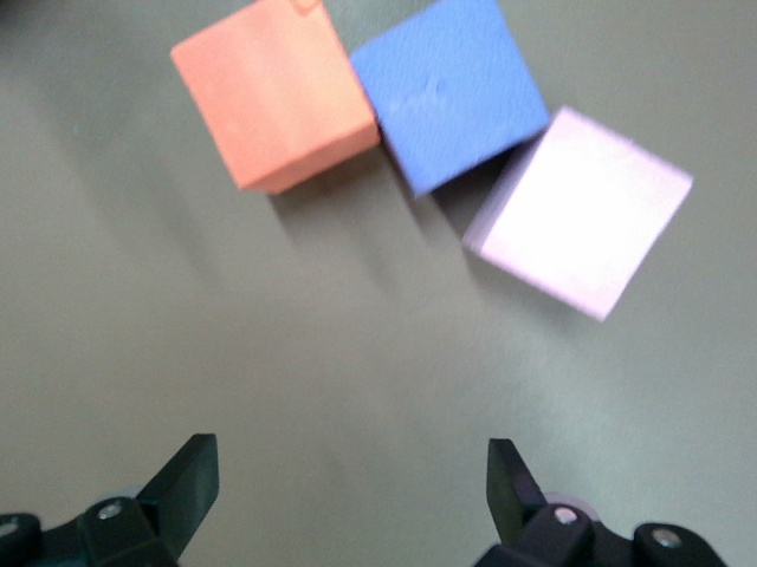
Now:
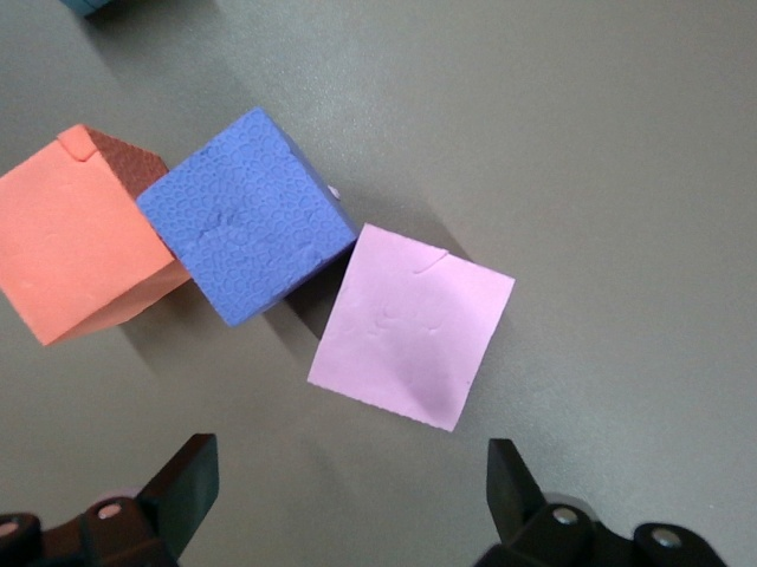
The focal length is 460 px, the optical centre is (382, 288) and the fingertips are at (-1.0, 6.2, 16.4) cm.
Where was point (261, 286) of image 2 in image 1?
[455, 154]
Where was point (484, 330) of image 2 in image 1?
[654, 227]
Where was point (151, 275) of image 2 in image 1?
[351, 132]
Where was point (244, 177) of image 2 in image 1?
[457, 47]
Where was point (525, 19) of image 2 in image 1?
out of view
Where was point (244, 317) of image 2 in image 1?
[432, 182]
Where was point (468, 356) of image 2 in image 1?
[633, 251]
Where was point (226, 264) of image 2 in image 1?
[425, 128]
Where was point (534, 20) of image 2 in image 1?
out of view
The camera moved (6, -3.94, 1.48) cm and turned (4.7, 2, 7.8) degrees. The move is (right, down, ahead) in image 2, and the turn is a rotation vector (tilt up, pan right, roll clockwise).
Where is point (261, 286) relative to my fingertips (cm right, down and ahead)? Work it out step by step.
Same point in image 1: (455, 154)
Lens distortion: small
With the camera's turn undone = (455, 154) rotated by (-4.7, -2, -7.8) degrees = (421, 187)
Parallax in x = 421 - 261 = 160 px
Pixels from centre = 421 - 382 = 39 px
Depth = (focal length * move right - pixels from centre * move ahead) / parallax = (460 * 6 - 39 * 1.48) / 160 = (2760 - 57.72) / 160 = 2702.28 / 160 = 16.9 cm
Right of the camera = (x - centre x) * depth / focal length = (261 - 382) * 16.9 / 460 = -4.4 cm
Down from the camera = (y - centre y) * depth / focal length = (286 - 288) * 16.9 / 460 = -0.1 cm
From the fingertips = (right, down, depth) - fingertips = (-4.4, -0.1, 16.9) - (-1.0, 6.2, 16.4) = (-3.4, -6.3, 0.5) cm
Between the fingers? no
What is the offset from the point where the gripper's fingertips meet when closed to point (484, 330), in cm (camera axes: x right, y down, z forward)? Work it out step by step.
Same point in image 1: (654, 227)
Lens distortion: small
With the camera's turn undone = (654, 227) rotated by (-4.7, -2, -7.8) degrees = (622, 232)
Parallax in x = 622 - 484 = 138 px
Pixels from centre = 622 - 382 = 240 px
Depth = (focal length * move right - pixels from centre * move ahead) / parallax = (460 * 6 - 240 * 1.48) / 138 = (2760 - 355.2) / 138 = 2404.8 / 138 = 17.4 cm
Right of the camera = (x - centre x) * depth / focal length = (484 - 382) * 17.4 / 460 = 3.9 cm
Down from the camera = (y - centre y) * depth / focal length = (330 - 288) * 17.4 / 460 = 1.6 cm
From the fingertips = (right, down, depth) - fingertips = (3.9, 1.6, 17.4) - (-1.0, 6.2, 16.4) = (4.9, -4.6, 1.0) cm
Between the fingers? no
